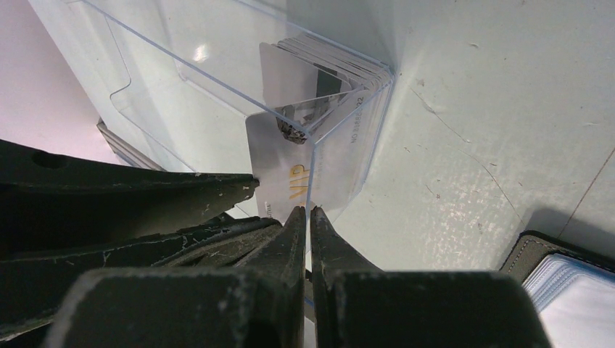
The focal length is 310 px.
What is the depth value of the VIP card at (286, 181)?
0.144m
Note to self: check how much farther the spot at (141, 151) is from the camera than the spot at (43, 274).
0.464m
Guess how far the thin whitish plastic credit cards at (340, 69) is from the lens.
0.136m
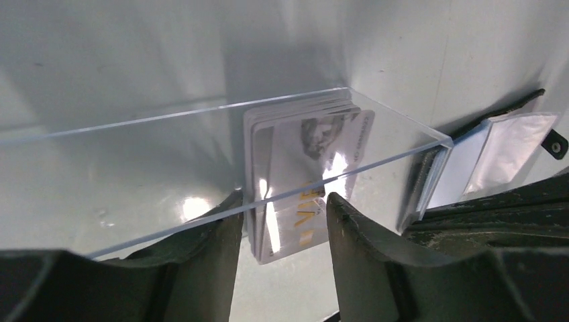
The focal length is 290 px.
What is the depth value of the credit cards at (306, 168)?
0.140m
Note to self: check how much farther the spot at (239, 75) is from the camera than the spot at (186, 249).
0.045m
Guess how far the spot at (366, 211) is from the lens.
0.234m
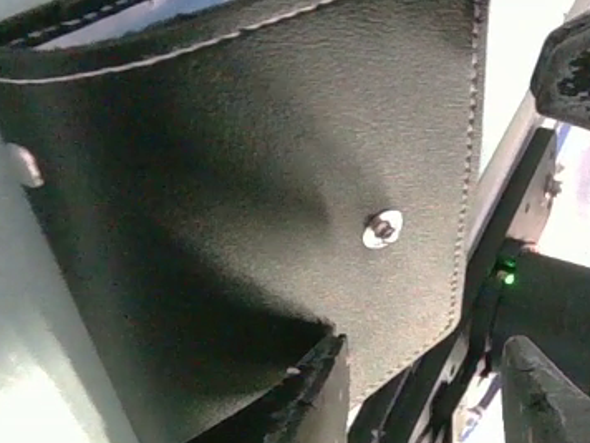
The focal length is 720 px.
What is the depth value of the card holder at (254, 176)?
0.112m
Guess how far the spot at (98, 266) is from the lens.
0.110m
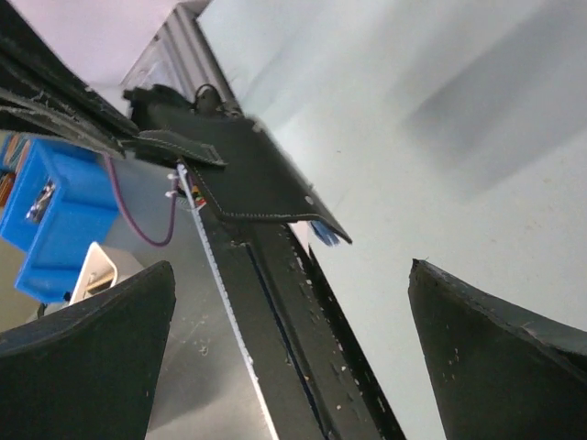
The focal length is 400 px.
What is the depth value of the card holder at (254, 179)?
0.235m
Guess how far the spot at (326, 368) is from the lens.
0.409m
